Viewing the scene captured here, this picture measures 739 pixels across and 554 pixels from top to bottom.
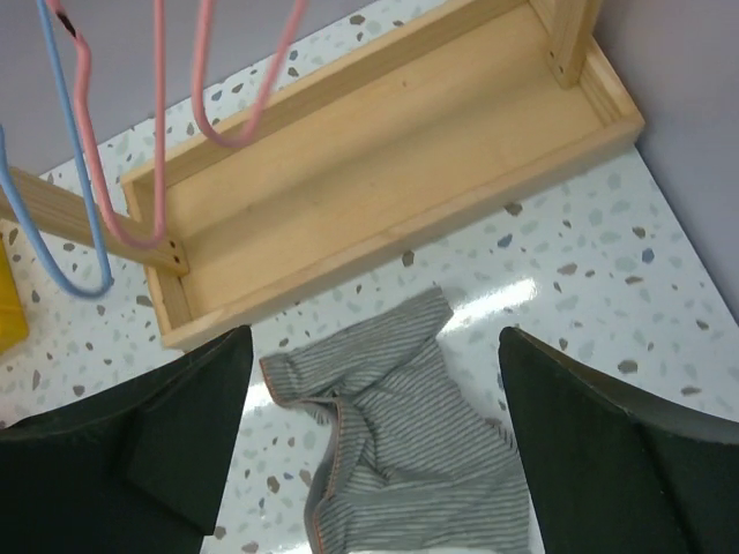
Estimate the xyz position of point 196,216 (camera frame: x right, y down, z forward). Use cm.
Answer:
(-24.0, -8.9, 59.8)

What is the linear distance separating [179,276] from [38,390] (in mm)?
263

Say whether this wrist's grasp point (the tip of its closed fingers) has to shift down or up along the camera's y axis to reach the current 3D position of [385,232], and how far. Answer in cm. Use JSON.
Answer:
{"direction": "up", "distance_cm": 7.3}

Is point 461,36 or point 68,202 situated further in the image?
point 461,36

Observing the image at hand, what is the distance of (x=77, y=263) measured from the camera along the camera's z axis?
636mm

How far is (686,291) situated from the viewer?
460mm

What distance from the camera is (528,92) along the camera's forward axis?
20.83 inches

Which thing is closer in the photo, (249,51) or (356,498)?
(356,498)

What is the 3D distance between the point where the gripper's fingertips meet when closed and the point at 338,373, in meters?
0.368

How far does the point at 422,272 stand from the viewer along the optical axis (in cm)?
52.5

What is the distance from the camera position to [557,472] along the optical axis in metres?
0.101

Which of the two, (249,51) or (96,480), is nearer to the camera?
(96,480)

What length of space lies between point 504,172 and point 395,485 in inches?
14.27

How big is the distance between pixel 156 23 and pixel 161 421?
0.575 meters

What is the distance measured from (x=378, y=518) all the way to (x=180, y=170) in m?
0.489

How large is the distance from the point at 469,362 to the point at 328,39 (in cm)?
46.3

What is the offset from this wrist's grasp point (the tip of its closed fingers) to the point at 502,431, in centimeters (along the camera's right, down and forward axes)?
(13.1, 13.5, 32.2)

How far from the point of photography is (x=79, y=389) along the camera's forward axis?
59.8cm

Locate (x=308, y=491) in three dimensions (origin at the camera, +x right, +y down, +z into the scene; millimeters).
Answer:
(-78, 232, 506)

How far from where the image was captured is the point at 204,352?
116 millimetres

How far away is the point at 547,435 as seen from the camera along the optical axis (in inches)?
4.19

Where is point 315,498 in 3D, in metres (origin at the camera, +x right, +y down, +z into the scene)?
(-0.065, 0.221, 0.467)

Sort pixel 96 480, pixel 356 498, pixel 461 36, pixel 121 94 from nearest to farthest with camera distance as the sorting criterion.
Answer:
pixel 96 480 → pixel 356 498 → pixel 461 36 → pixel 121 94

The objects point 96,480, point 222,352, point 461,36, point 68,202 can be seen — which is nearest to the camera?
point 96,480

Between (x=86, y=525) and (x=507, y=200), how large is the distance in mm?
488

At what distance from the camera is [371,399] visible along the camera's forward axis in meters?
0.492

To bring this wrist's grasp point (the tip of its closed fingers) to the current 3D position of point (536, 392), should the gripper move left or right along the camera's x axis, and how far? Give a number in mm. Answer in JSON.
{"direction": "right", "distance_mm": 41}
